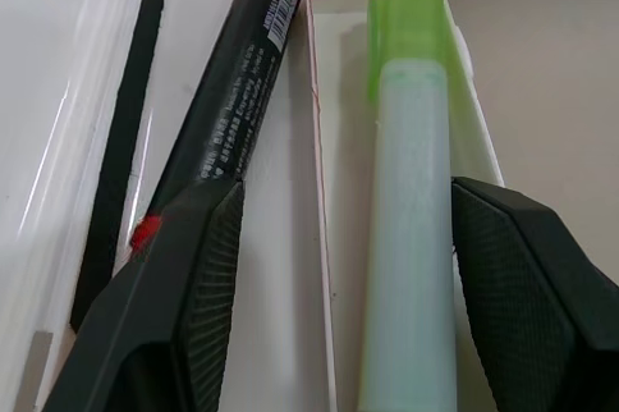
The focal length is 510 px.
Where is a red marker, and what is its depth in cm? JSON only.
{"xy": [241, 78], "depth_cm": 12.1}
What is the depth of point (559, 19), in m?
0.148
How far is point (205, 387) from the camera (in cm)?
7.5
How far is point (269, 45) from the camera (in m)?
0.129
